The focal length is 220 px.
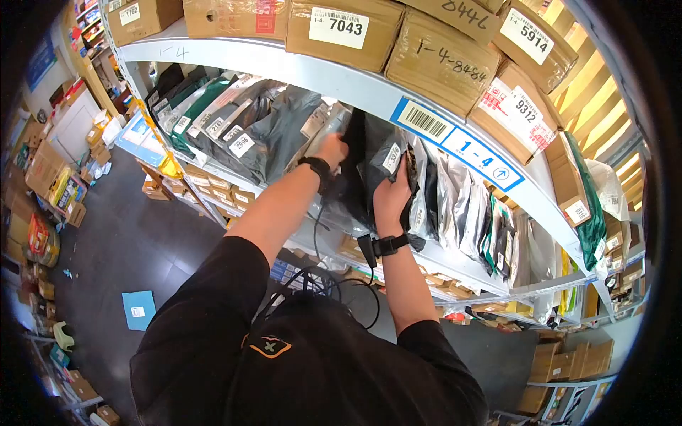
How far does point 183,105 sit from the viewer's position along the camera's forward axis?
525 millimetres

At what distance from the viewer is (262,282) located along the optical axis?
0.286 meters

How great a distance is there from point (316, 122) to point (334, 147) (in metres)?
0.153

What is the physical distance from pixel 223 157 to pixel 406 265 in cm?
51.6

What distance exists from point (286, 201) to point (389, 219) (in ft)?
0.672

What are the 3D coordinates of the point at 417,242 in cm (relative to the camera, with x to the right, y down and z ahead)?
(24.5, 8.5, 54.8)

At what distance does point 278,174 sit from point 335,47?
379 millimetres

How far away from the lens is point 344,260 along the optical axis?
2.955ft

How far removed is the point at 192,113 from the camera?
0.535m

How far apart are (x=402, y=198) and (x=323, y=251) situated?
57.8 cm

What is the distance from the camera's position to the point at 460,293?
0.812 metres

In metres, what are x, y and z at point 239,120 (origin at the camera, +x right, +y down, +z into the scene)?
(-0.231, -0.241, 0.511)

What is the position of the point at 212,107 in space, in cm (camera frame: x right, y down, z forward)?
(-30.5, -27.6, 47.6)

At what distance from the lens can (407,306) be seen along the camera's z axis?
35.4 centimetres

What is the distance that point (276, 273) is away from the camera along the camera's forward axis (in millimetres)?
1351

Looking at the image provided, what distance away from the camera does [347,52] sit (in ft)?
0.612

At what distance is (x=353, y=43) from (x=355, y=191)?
390mm

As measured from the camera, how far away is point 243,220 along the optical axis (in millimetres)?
300
